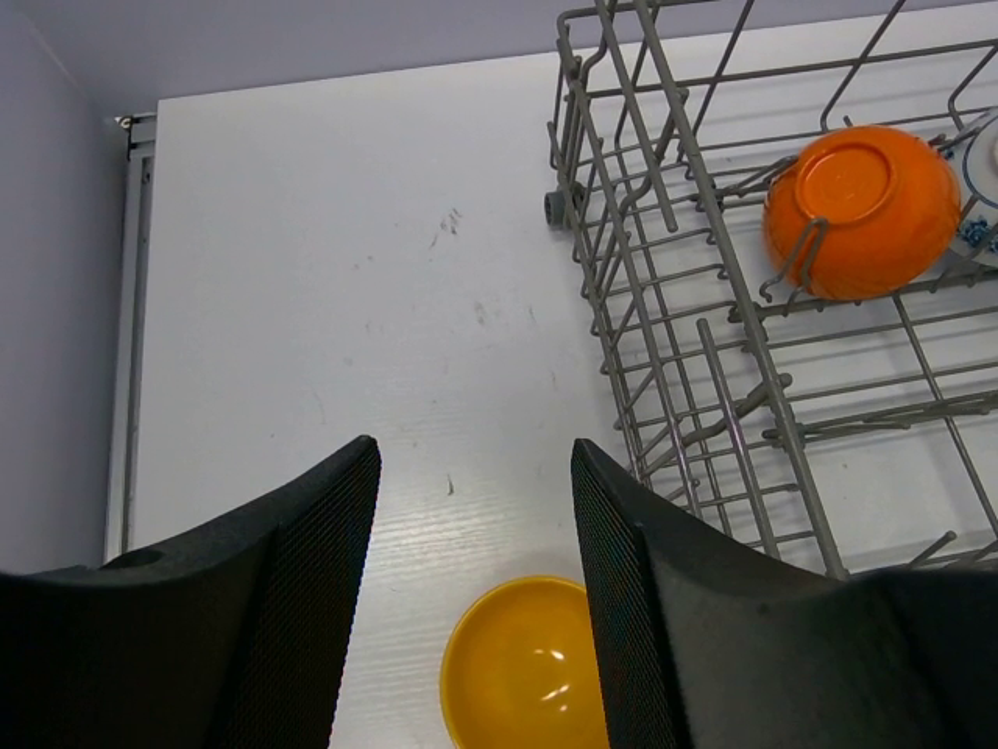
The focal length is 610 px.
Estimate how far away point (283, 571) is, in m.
0.09
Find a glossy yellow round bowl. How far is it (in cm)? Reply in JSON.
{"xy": [518, 674], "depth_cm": 36.8}
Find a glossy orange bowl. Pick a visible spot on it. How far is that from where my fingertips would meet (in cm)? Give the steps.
Where the fingertips would meet: at (472, 450), depth ≈ 14.9 cm
Glossy orange bowl: at (884, 194), depth ≈ 35.7 cm
Ahead = object depth - fingertip depth = 35.7 - 14.9 = 20.8 cm
Right of the fingertips ≈ 23.6 cm
Down from the fingertips ≈ -12.6 cm
Distance = √(ahead² + right² + down²) = √(20.8² + 23.6² + (-12.6)²) = 33.9 cm
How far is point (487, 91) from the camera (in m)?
0.54
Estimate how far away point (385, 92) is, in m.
0.54
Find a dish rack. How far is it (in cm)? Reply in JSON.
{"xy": [819, 428], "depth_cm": 42.3}
